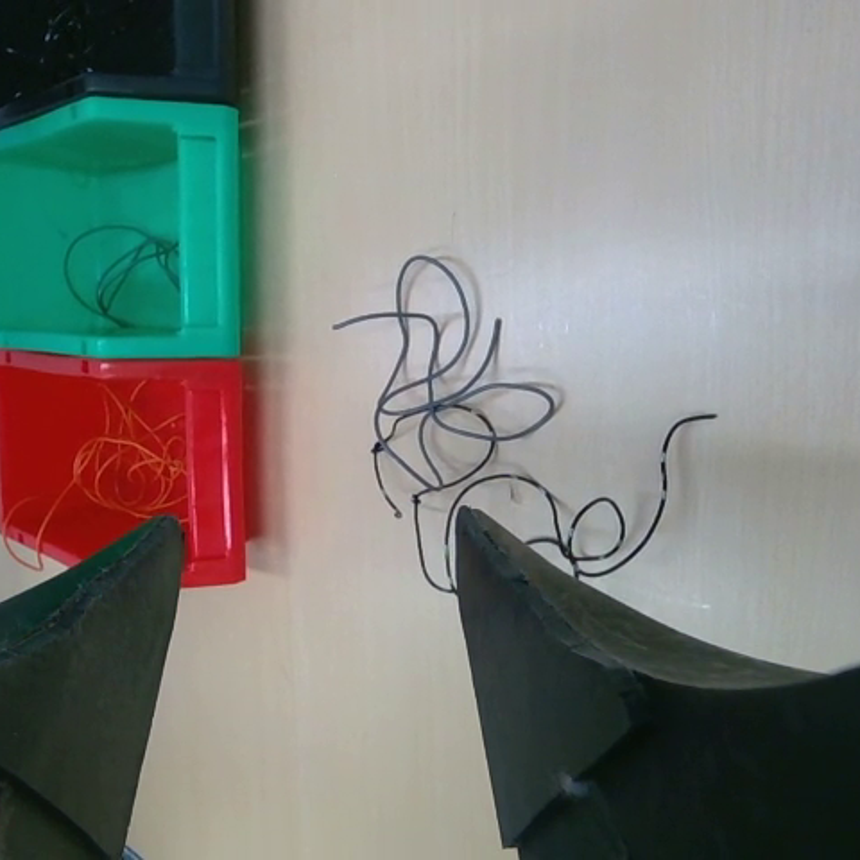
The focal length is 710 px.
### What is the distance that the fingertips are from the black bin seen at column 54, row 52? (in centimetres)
34.8 centimetres

